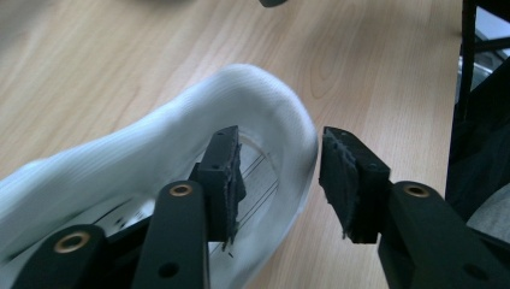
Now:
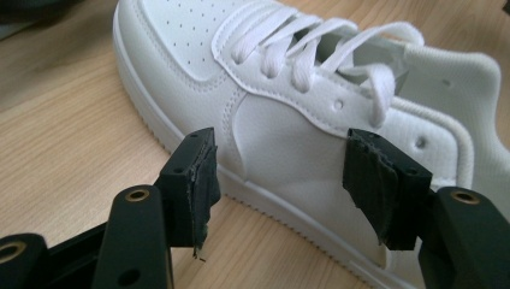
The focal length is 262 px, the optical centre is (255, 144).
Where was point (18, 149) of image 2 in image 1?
out of view
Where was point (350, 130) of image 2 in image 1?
on the gripper
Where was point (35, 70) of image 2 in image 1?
out of view
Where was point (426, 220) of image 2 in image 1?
on the gripper
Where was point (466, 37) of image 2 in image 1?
[354, 14]
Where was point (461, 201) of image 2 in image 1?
on the gripper
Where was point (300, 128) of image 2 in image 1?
moved
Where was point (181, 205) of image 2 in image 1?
on the gripper
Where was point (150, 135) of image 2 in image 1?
out of view
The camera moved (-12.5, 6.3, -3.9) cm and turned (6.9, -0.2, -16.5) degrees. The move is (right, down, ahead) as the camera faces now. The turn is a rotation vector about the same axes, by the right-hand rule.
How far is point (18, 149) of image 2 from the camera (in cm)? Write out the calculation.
In image 1: out of view, so can't triangulate
Depth by eye ~ 14.0 cm
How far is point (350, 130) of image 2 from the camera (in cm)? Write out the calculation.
In image 1: it moves with the camera, so can't triangulate
Depth by eye ~ 9.9 cm
